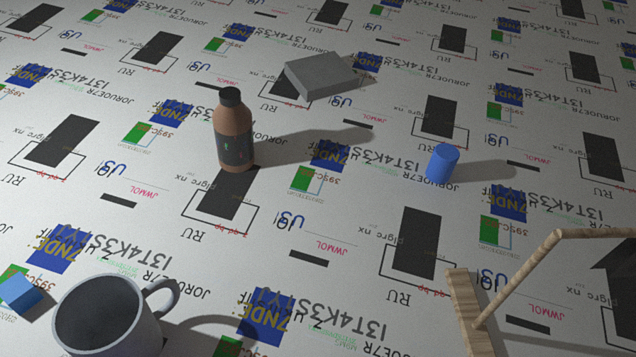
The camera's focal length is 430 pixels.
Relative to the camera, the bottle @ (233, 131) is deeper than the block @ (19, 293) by 0.11m.
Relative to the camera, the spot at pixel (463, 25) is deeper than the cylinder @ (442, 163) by 0.37m.
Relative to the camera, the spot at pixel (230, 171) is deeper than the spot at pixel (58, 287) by 0.14m.
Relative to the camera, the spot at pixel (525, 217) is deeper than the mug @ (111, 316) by 0.15m.
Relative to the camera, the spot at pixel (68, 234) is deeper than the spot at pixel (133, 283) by 0.14m.
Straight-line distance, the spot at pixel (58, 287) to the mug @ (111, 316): 0.09m.
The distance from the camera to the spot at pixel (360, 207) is 0.64m.
